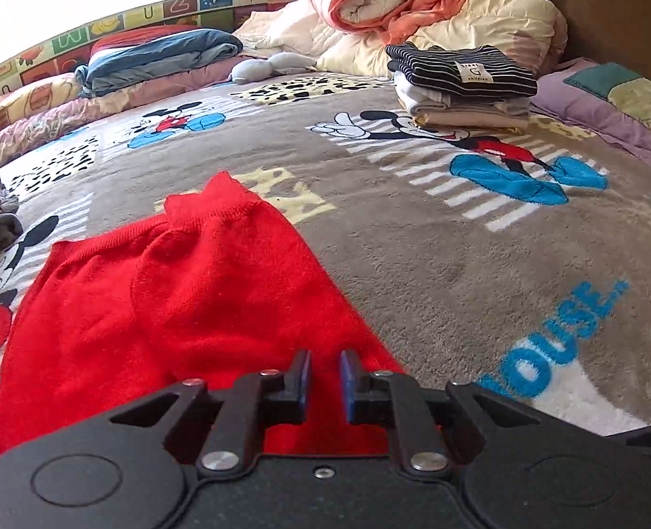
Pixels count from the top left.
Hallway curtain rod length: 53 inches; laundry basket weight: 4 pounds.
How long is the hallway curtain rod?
The hallway curtain rod is 53 inches long.
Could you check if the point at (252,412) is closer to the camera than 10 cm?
yes
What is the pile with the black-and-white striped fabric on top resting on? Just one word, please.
Blanket
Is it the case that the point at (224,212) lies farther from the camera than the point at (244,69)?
no
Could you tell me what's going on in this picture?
A black two-fingered gripper is held over a red knitted garment on a bed with a grey cartoon-mouse blanket, with folded clothes and bedding further back.
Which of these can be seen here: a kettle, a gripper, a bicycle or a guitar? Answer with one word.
Gripper
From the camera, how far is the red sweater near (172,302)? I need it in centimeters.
16.9 cm
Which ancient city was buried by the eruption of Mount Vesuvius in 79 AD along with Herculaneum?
Pompeii was buried by that eruption along with Herculaneum.
